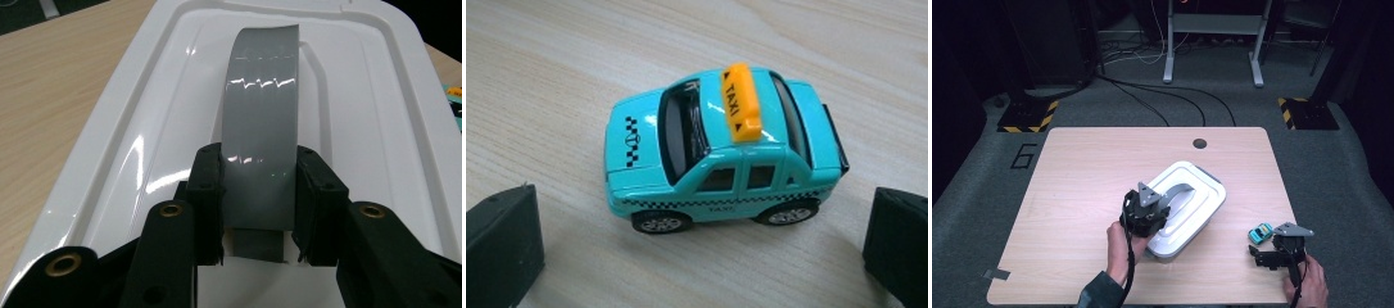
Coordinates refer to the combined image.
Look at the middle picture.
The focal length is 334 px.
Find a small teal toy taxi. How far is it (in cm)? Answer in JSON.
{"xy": [724, 148], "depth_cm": 7.7}
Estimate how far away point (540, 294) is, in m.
0.09
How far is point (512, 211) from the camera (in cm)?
6.8
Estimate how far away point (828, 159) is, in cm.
8.4
